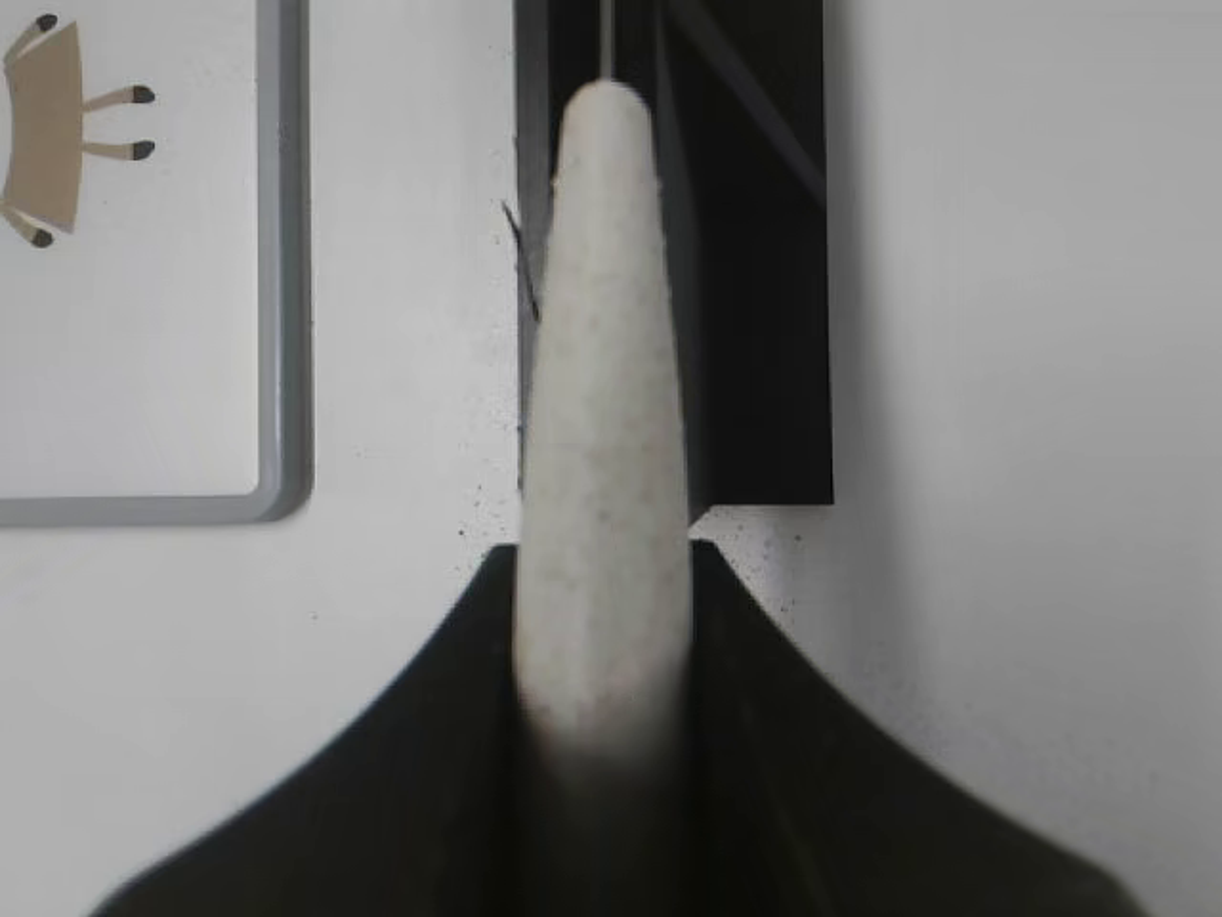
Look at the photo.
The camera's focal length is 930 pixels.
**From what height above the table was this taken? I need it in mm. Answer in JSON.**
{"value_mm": 240}

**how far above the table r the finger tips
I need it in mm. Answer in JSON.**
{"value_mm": 120}

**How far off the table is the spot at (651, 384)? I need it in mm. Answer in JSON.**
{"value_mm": 141}

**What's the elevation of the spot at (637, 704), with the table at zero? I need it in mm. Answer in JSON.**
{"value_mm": 152}

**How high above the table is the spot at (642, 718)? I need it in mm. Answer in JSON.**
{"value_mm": 152}

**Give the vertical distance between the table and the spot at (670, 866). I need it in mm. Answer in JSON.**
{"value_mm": 153}

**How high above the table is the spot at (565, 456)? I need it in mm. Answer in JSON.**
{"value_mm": 146}

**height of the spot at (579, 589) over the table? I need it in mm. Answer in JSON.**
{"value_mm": 151}

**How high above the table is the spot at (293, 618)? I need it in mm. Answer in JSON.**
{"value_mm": 0}

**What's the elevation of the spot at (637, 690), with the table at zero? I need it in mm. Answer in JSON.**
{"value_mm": 152}

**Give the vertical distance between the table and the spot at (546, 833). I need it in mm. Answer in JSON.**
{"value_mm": 155}

